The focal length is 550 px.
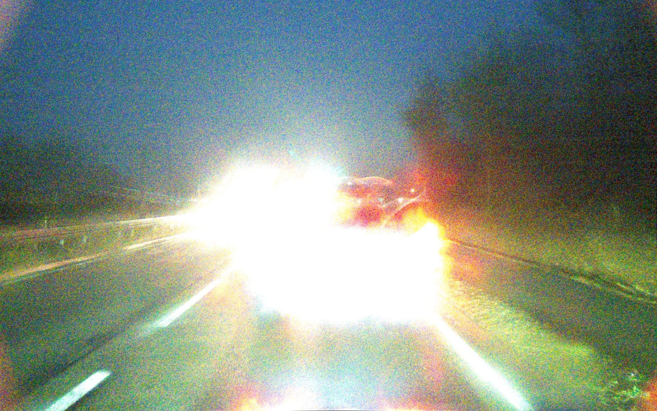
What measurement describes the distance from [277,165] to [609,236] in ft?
40.2

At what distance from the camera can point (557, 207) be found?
20.1 metres

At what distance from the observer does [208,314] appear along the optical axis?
744 centimetres

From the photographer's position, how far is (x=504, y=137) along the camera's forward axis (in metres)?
27.2

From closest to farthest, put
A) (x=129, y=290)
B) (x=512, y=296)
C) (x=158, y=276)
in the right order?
(x=512, y=296)
(x=129, y=290)
(x=158, y=276)

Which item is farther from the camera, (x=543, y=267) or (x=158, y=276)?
(x=543, y=267)

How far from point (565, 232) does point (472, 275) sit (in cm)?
786

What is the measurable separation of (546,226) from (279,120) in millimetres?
16022

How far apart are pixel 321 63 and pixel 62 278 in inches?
291

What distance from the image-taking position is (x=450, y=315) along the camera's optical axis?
7819 millimetres

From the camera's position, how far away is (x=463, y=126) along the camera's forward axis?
111ft

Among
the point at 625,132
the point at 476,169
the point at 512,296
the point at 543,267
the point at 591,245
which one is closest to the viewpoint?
the point at 512,296

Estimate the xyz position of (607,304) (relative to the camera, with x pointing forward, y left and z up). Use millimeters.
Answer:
(8084, -4005, -1433)

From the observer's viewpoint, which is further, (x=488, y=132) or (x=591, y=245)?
(x=488, y=132)

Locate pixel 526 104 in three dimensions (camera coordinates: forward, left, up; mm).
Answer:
(23616, -8233, 3952)

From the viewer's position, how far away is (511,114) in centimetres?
2768

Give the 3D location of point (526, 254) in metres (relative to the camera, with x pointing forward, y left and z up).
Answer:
(17.34, -6.04, -1.58)

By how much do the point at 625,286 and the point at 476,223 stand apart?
662 inches

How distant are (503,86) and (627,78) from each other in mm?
13208

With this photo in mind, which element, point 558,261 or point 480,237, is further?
point 480,237

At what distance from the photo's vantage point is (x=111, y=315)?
7293 millimetres

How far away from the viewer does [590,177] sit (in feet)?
58.3

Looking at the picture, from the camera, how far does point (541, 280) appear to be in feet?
35.2
